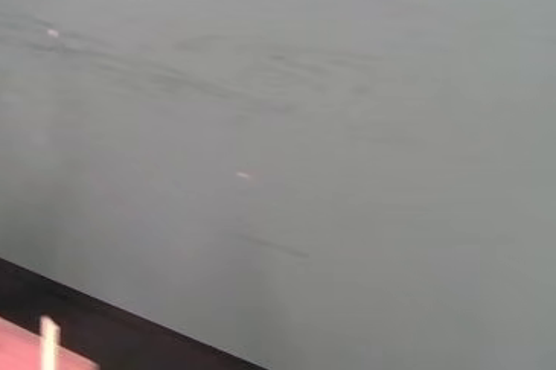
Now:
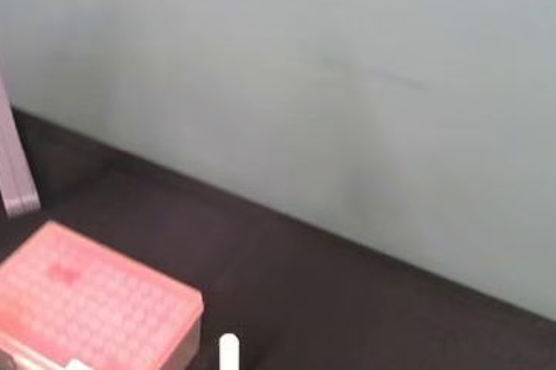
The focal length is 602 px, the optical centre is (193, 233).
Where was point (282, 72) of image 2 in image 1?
[197, 241]
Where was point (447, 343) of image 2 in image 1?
out of view
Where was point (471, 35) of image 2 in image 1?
[338, 217]
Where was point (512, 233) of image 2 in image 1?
out of view
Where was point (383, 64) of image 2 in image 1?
[275, 237]
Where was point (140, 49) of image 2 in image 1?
[83, 218]
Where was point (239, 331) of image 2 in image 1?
out of view
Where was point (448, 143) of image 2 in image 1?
[329, 304]
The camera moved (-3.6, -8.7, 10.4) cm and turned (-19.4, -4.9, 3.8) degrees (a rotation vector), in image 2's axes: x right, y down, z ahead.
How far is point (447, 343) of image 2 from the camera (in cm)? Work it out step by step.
In image 1: out of view, so can't triangulate
Estimated depth ≈ 37.9 cm
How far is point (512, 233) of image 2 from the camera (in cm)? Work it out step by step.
In image 1: out of view, so can't triangulate
Estimated depth ≈ 68.6 cm
